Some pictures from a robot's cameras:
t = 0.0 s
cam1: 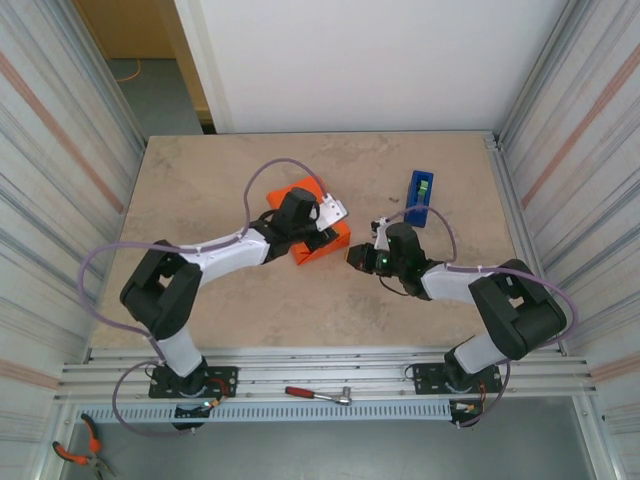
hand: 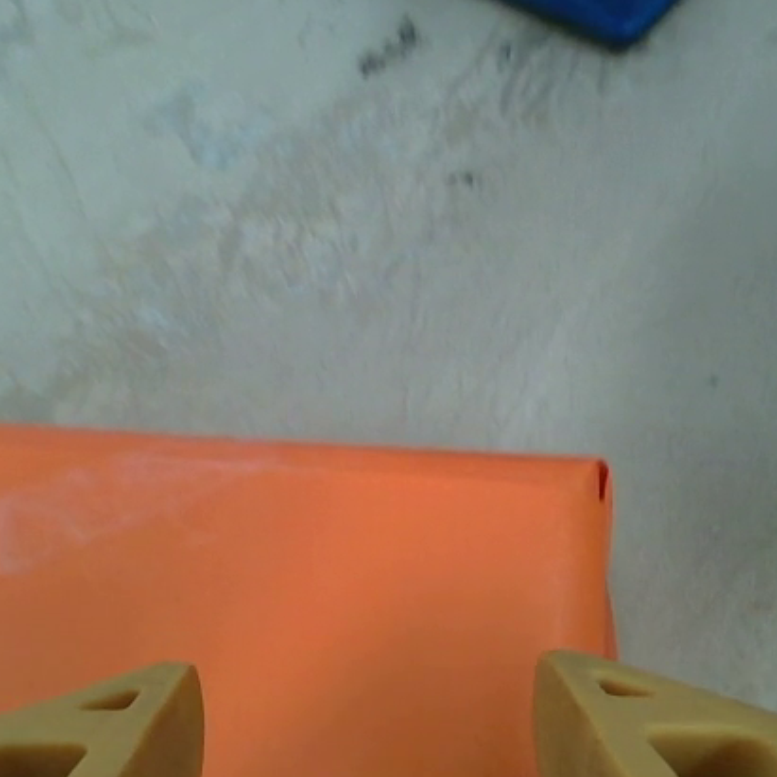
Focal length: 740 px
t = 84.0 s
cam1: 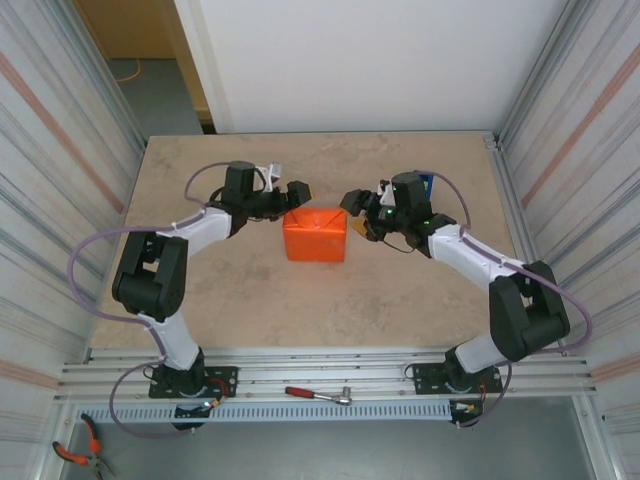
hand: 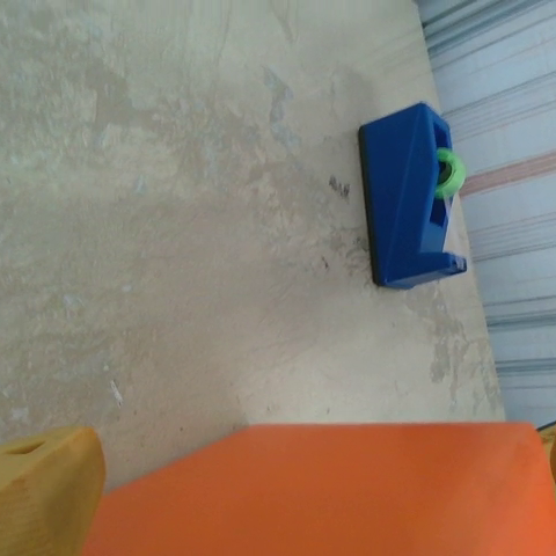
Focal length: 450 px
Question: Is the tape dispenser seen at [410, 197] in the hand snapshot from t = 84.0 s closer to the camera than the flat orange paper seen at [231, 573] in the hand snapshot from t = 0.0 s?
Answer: no

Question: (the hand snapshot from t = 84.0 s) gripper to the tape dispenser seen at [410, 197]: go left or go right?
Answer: right

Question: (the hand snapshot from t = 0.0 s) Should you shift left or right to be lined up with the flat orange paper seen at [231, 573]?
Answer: left

